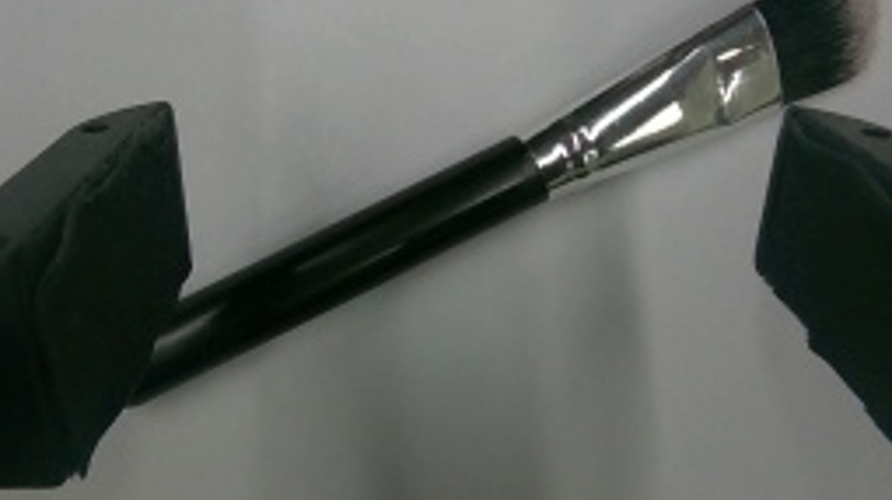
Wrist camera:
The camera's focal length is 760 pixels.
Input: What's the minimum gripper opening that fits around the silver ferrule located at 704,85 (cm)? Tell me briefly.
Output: The span of the silver ferrule located at 704,85 from edge to edge is 1.5 cm.
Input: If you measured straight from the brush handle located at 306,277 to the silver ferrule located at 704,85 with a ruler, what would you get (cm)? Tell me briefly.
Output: The brush handle located at 306,277 and the silver ferrule located at 704,85 are 7.2 cm apart.
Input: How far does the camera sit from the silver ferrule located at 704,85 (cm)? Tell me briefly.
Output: The silver ferrule located at 704,85 is at a depth of 12.5 cm.
